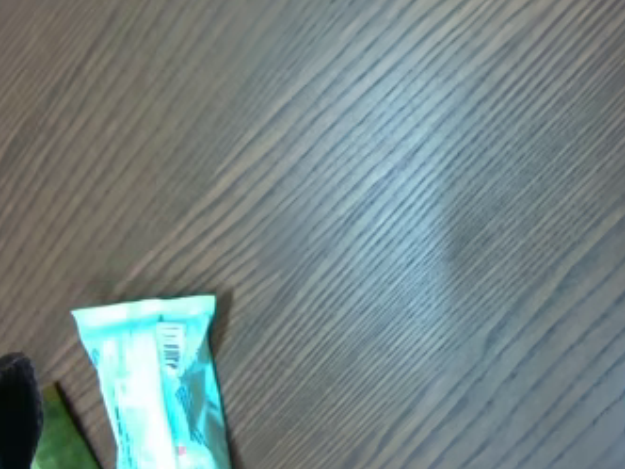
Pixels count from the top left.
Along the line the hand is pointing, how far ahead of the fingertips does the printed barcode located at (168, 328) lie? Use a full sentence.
Looking down the gripper's axis, the fingertips are behind the printed barcode located at (168, 328) by 19.2 cm.
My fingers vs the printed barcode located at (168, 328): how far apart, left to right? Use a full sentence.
With respect to the gripper tips, the lateral displacement of the printed barcode located at (168, 328) is 9.0 cm left.
